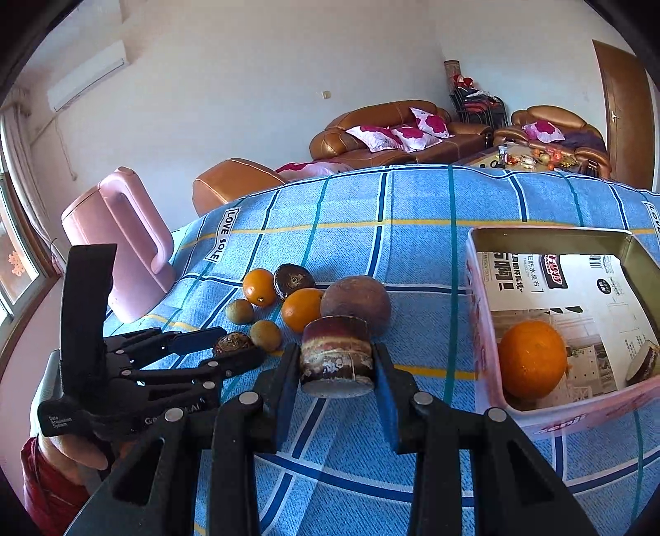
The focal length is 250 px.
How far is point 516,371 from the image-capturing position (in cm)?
9.8

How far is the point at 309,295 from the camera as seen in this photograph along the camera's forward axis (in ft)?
0.636

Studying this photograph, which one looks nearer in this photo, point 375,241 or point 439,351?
point 439,351

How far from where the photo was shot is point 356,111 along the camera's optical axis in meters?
2.154

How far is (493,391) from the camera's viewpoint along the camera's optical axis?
0.088 meters

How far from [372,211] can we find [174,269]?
0.352 meters

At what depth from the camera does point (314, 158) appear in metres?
2.245

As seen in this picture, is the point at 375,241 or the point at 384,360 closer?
the point at 384,360

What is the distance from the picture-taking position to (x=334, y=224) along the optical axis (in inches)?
11.13

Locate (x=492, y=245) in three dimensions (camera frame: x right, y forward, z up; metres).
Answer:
(0.134, 0.181, 0.033)

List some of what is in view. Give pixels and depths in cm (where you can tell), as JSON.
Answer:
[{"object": "wall-mounted air conditioner", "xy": [85, 72]}, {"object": "pink biscuit tin", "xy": [578, 412]}, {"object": "low coffee table", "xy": [524, 159], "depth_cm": 117.3}, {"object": "sunlit window", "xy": [15, 264]}, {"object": "pink electric kettle", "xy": [120, 239]}]

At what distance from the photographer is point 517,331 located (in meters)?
0.110

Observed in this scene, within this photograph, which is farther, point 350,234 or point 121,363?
point 350,234

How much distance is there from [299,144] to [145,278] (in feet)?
7.540

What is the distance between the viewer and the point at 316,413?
14.4 centimetres

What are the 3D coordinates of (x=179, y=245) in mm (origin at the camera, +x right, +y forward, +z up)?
(-298, 425, 75)

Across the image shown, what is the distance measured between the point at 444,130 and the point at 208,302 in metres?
2.985

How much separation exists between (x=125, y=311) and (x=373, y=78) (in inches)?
125.45
